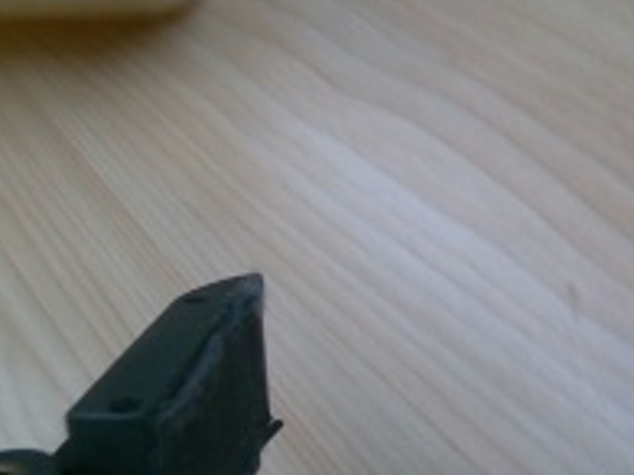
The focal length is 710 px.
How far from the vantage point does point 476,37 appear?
22.6 cm

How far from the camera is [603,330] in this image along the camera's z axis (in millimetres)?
159

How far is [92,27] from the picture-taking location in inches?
9.91

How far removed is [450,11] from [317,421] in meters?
0.15

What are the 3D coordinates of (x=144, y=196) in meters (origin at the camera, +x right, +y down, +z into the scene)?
(-0.046, -0.011, 0.205)

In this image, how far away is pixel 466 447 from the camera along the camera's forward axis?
0.487 ft

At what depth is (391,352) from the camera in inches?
6.48

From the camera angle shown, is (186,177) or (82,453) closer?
(82,453)

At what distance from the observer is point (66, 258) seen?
195mm

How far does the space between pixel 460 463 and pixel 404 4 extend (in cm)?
15.7

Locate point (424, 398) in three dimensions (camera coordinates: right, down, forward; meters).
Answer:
(0.024, 0.036, 0.157)

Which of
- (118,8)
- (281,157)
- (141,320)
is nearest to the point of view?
(141,320)

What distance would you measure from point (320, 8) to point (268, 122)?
54 mm

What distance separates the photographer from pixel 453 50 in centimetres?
22.4

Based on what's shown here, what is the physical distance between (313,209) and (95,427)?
12.8 centimetres

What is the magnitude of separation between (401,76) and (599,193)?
0.07 metres

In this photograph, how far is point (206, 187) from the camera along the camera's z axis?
20.3 cm

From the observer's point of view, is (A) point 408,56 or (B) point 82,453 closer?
(B) point 82,453

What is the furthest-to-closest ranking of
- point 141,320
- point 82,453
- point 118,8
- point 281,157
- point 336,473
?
1. point 118,8
2. point 281,157
3. point 141,320
4. point 336,473
5. point 82,453

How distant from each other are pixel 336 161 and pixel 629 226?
0.270ft

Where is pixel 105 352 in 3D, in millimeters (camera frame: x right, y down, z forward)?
(-49, 28, 177)

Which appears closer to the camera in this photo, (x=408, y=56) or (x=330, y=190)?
(x=330, y=190)

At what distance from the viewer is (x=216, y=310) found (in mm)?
90
